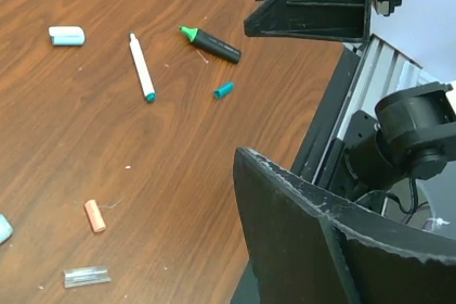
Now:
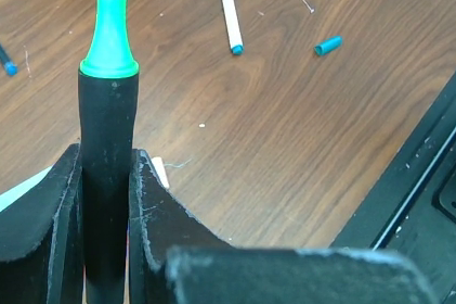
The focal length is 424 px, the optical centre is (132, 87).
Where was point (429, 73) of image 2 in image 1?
[300, 108]
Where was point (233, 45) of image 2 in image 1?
[146, 93]
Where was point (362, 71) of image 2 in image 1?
[252, 109]
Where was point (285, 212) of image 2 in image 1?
[208, 237]
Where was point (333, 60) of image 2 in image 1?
[228, 102]
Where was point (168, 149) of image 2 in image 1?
[100, 191]
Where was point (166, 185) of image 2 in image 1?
[102, 225]
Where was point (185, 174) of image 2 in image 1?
[118, 213]
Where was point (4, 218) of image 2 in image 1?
on the gripper
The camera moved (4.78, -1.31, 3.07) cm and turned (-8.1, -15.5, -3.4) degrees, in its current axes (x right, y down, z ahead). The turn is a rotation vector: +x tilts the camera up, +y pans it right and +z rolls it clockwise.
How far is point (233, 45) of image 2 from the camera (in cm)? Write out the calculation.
Match in image 1: (146, 93)
Lens distortion: small
Corrected for the turn = (146, 93) rotated by (8.1, 15.5, 3.4) degrees = (267, 36)
Shift in x = 267 − 233 = 34 px
Pixels from centre = 267 − 132 = 135 px
Depth = (focal length × move right − pixels from centre × move ahead) ÷ shift = (424 × 4.78 − 135 × 3.07) ÷ 34 = (2026.72 − 414.45) ÷ 34 = 1612.27 ÷ 34 = 47.4 cm
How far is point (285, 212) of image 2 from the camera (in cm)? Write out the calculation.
Match in image 1: (208, 237)
Lens distortion: small
Corrected for the turn = (208, 237) rotated by (8.1, 15.5, 3.4) degrees = (322, 190)
Shift in x = 322 − 285 = 37 px
Pixels from centre = 322 − 132 = 190 px
Depth = (focal length × move right − pixels from centre × move ahead) ÷ shift = (424 × 4.78 − 190 × 3.07) ÷ 37 = (2026.72 − 583.3) ÷ 37 = 1443.42 ÷ 37 = 39.0 cm
